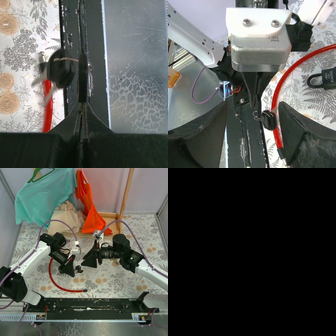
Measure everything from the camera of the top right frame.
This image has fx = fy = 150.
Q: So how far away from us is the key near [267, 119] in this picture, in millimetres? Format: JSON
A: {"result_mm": 218}
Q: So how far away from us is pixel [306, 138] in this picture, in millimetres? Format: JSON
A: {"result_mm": 70}
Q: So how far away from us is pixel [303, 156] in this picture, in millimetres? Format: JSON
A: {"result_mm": 74}
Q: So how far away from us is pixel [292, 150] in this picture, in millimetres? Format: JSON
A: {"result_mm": 96}
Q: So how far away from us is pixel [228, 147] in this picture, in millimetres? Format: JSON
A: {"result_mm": 457}
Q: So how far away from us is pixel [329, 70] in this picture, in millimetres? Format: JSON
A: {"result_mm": 381}
